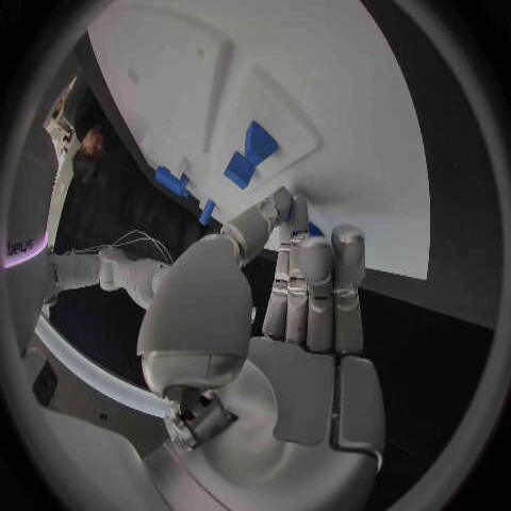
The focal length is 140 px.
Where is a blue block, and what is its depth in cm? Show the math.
Position in the image: (260, 144)
Edges: (246, 134), (268, 156)
Size in the image = √((268 − 246)² + (156 − 134)²) = 31 px
True size ≈ 1.7 cm
Distance = focal length × true size / size in the image = 140 × 1.7 / 31 = 7.7 cm
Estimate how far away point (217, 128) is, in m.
0.102
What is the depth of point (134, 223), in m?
0.651
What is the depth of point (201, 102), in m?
0.074
